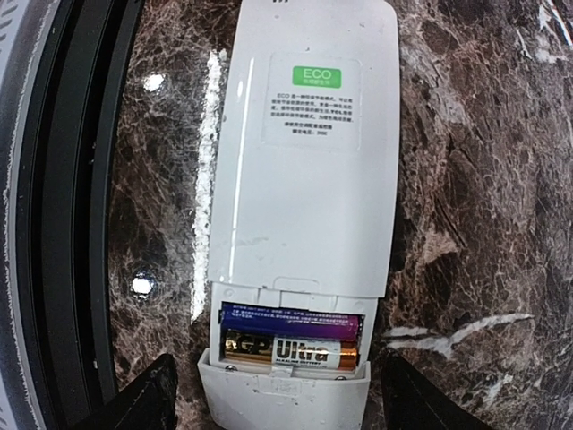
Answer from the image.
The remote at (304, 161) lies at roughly 9 cm from the camera.
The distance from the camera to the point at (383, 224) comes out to 9 cm.
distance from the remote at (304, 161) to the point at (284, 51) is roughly 4 cm
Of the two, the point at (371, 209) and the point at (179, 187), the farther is the point at (179, 187).
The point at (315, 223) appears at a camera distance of 9 cm.
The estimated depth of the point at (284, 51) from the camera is 9 cm.
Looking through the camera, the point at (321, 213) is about 9 cm away.
